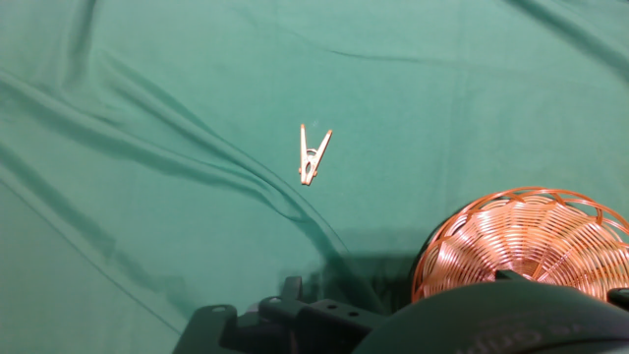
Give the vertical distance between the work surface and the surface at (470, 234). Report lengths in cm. 2.2 centimetres
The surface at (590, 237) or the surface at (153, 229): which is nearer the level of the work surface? the surface at (153, 229)
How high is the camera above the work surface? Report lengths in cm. 42.2 centimetres
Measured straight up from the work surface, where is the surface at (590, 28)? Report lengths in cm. 1.7 centimetres
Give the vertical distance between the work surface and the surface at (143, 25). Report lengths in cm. 0.0 centimetres
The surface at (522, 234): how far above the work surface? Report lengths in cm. 1.6 centimetres
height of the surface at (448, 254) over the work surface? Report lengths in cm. 2.5 centimetres
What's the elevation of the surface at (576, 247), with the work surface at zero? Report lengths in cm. 1.6 centimetres
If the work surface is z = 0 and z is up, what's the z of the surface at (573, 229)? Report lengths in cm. 2.0 centimetres
